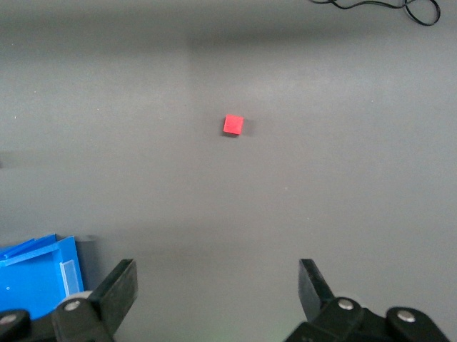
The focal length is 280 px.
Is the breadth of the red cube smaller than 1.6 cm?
No.
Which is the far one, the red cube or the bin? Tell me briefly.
As for the red cube and the bin, the farther away is the bin.
